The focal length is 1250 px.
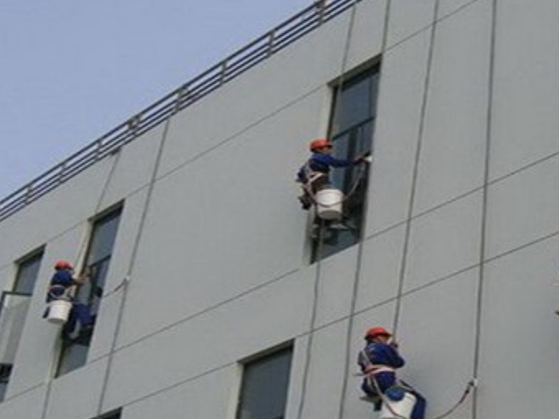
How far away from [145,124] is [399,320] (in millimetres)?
8069

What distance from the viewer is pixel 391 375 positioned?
1132cm

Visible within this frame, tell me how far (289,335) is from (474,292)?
2.73 metres

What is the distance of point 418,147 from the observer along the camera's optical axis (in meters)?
13.4

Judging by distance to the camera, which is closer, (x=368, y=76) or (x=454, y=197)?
(x=454, y=197)

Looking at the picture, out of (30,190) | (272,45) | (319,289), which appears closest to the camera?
(319,289)

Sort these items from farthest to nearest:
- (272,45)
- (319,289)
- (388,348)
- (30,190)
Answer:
1. (30,190)
2. (272,45)
3. (319,289)
4. (388,348)

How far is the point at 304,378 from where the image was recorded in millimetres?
13054

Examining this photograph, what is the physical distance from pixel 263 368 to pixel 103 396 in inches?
113

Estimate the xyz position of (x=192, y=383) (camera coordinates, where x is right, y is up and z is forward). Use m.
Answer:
(-1.00, -2.00, 14.55)

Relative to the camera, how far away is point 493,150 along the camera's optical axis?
1232 cm

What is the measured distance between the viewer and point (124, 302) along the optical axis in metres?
16.7

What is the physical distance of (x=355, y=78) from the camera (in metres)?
15.5

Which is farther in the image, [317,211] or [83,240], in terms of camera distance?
[83,240]

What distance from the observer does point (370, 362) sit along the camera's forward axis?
1144cm

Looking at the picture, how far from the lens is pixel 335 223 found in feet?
45.7

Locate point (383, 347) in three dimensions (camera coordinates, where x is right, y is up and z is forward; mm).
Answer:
(954, -1267, 11499)

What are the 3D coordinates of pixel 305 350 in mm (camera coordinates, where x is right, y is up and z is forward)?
(280, -1487, 13261)

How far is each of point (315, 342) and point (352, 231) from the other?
1.41m

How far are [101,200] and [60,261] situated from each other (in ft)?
3.60

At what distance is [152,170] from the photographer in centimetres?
1819

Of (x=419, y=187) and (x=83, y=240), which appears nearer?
(x=419, y=187)

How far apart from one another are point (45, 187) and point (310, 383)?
955 centimetres
